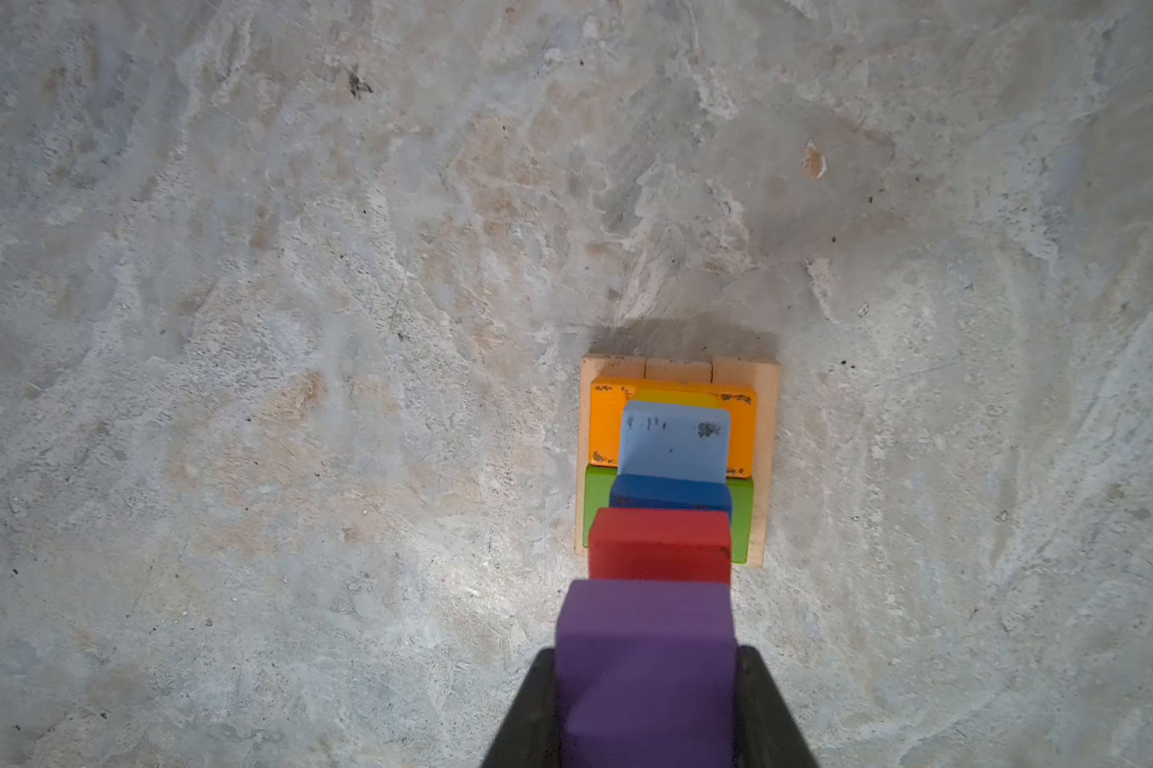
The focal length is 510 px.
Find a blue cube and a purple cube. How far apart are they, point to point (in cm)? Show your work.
Blue cube: pixel (668, 490), depth ~ 12.9 cm
Purple cube: pixel (645, 677), depth ~ 8.4 cm
Offset in the image plane ~ 2.0 cm
Depth offset = 12.9 - 8.4 = 4.5 cm
Straight-line distance = sqrt(offset in the image plane**2 + depth offset**2) = sqrt(2.0**2 + 4.5**2) = 4.9 cm
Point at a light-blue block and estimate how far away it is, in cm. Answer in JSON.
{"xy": [674, 439], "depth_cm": 13.4}
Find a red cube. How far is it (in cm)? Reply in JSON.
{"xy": [656, 547], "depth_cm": 10.9}
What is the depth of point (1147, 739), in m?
0.214
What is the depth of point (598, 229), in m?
0.199
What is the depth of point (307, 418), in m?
0.221
